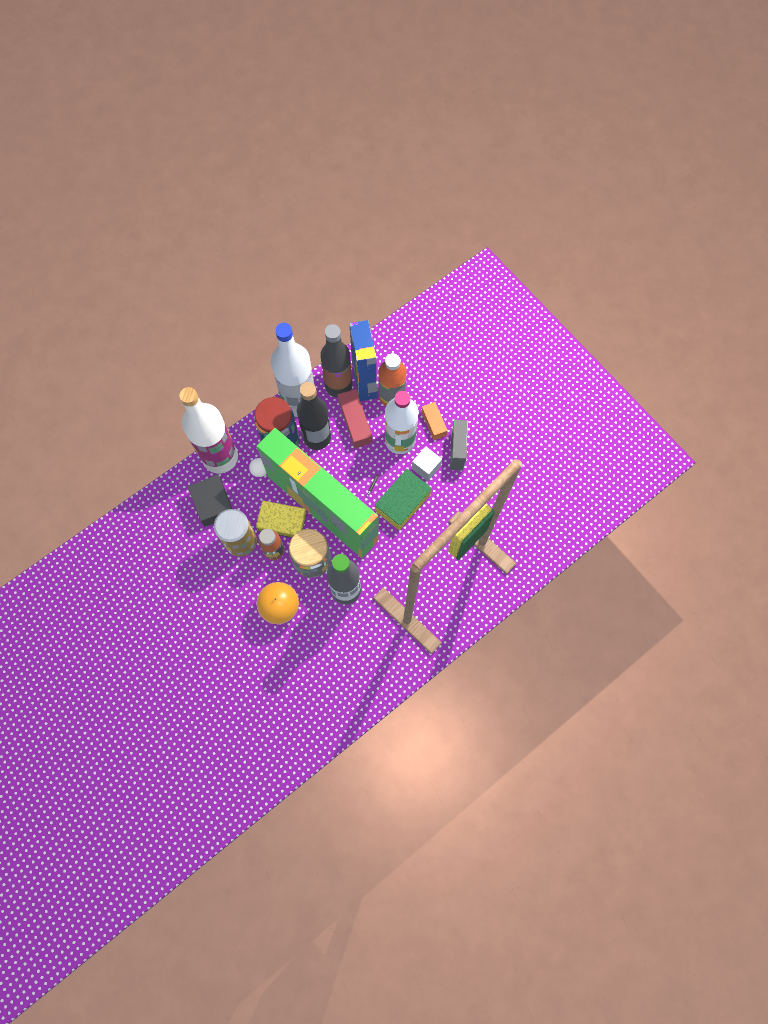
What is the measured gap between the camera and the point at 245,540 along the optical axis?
1.591m

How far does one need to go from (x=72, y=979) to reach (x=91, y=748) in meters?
0.870

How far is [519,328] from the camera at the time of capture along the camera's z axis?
1832mm

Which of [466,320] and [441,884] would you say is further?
[441,884]

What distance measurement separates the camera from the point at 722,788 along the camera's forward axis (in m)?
2.164

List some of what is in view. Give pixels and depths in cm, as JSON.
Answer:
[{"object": "bottle", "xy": [207, 433], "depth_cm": 154.2}, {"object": "block", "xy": [434, 421], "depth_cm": 173.4}]

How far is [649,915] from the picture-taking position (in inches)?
81.59

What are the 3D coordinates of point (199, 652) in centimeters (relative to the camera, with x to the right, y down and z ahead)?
(-36.3, 27.6, 161.6)

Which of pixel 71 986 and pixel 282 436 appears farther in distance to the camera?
pixel 71 986

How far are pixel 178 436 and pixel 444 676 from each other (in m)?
1.053

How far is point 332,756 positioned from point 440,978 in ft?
2.845

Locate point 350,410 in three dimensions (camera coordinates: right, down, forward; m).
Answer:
(-0.071, -0.214, 1.730)

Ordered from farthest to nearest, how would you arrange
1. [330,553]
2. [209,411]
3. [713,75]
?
[713,75], [330,553], [209,411]

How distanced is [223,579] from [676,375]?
5.237 ft

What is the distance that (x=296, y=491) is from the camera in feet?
5.315

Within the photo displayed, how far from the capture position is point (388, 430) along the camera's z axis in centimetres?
165.1

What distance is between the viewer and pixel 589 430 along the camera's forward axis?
5.771 ft

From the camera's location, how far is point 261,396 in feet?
8.193
